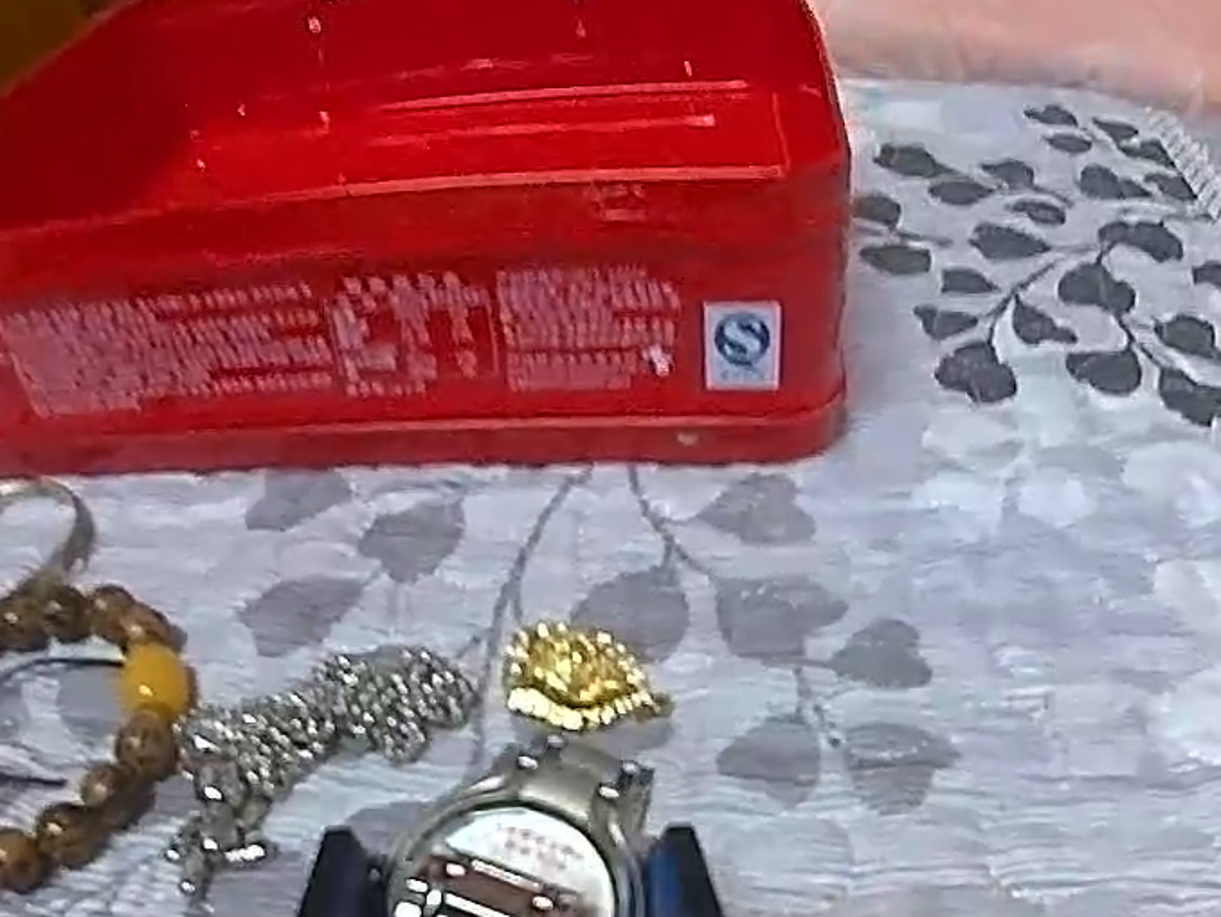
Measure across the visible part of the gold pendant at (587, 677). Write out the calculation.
Real size ~ 2.6 cm
Edges: (503, 677), (651, 677)
Size in pixels = 651 - 503 = 148 px
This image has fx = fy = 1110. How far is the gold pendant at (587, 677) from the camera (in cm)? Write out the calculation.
Distance from the camera = focal length * real size / size in pixels = 1110 * 2.6 / 148 = 19.5 cm
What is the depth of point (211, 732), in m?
0.195
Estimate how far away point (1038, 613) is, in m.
0.191
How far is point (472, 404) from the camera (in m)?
0.228
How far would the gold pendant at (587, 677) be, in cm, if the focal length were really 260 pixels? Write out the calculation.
Distance from the camera = focal length * real size / size in pixels = 260 * 2.6 / 148 = 4.6 cm
